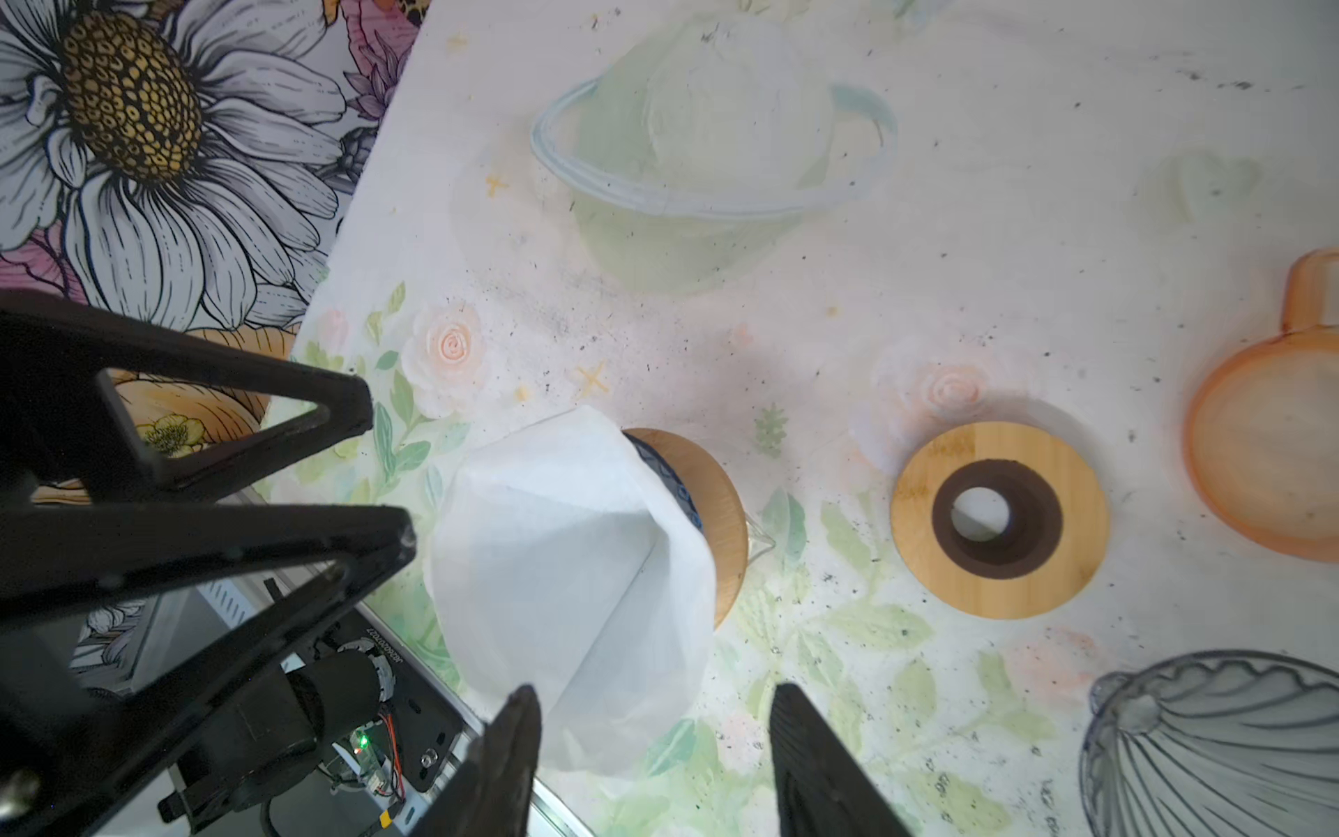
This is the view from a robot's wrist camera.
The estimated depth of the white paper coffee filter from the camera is twenty centimetres.
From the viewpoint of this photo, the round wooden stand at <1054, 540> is twenty-four centimetres away.
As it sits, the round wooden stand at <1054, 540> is three centimetres tall.
